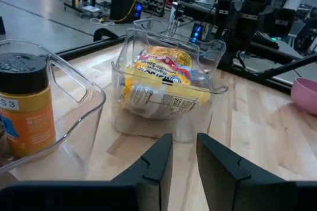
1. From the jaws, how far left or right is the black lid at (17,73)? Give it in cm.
13.9 to the left
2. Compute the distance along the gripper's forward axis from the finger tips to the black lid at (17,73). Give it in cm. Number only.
6.4
